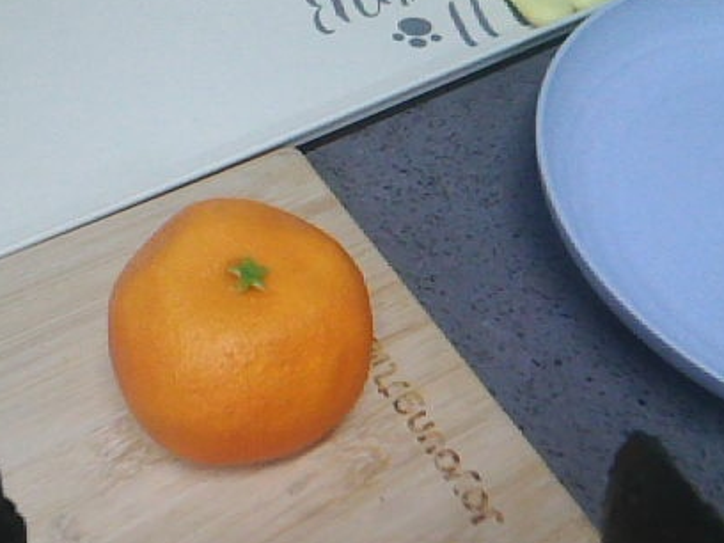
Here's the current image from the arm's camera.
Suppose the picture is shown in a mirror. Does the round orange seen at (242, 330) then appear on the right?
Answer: Yes
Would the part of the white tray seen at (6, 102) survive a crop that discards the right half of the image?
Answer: Yes
